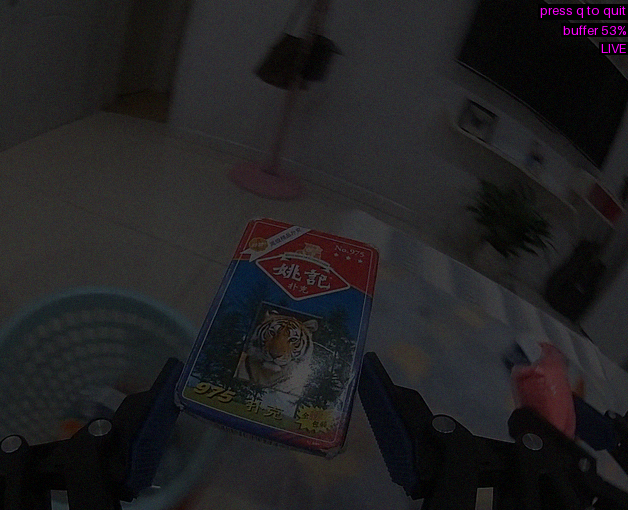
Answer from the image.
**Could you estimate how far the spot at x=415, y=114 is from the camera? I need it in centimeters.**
145.4 cm.

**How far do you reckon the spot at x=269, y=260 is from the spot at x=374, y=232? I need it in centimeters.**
42.4 cm.

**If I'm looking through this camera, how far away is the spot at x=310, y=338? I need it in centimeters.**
10.6 cm.

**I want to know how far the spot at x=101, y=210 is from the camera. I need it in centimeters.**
94.2 cm.

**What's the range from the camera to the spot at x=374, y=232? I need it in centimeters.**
53.0 cm.

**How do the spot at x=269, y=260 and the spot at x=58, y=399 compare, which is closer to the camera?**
The spot at x=269, y=260.

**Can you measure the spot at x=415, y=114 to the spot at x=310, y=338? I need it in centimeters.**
161.2 cm.

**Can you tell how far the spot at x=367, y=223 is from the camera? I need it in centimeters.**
54.6 cm.

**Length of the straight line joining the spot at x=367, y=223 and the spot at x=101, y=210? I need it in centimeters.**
90.8 cm.

